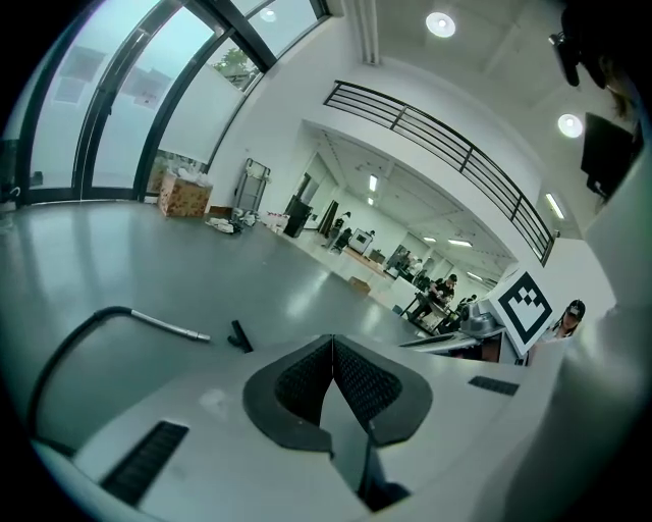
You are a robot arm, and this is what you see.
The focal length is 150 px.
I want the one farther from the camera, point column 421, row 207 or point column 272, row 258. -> Point column 421, row 207
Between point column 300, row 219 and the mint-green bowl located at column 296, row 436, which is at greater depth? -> Not in frame
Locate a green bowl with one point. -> Not in the image
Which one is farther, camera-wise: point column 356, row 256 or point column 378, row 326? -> Point column 356, row 256
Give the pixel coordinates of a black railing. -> column 437, row 142
